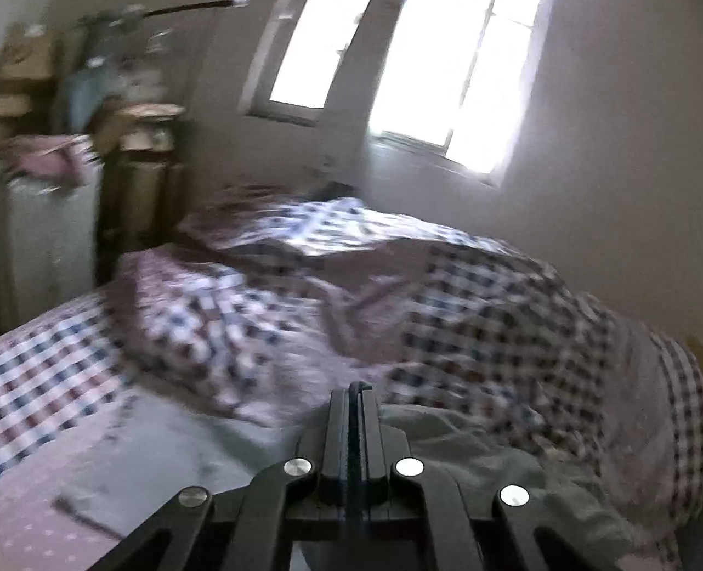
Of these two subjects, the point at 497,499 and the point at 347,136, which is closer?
the point at 497,499

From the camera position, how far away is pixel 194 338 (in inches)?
20.53

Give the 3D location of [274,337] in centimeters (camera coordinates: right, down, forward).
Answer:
(-13.2, 8.7, 56.6)

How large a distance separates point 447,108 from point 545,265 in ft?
2.172

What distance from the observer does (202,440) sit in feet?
1.392

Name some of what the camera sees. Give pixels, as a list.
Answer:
- window [409, 54]

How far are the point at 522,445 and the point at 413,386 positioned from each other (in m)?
0.243

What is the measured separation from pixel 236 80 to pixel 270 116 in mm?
216

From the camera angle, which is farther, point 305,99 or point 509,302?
point 305,99

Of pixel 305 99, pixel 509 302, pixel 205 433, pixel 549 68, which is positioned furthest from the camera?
pixel 305 99

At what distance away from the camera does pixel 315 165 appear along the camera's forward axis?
96.3cm

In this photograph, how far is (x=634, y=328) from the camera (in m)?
0.717

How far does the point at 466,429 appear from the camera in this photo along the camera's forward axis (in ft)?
1.614

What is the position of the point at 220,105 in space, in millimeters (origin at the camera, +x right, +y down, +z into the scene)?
(-507, -716, 1125)

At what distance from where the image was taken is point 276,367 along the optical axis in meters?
0.531

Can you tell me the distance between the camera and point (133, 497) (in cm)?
29.1

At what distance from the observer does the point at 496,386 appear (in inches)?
23.83

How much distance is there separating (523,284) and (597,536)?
1.832 feet
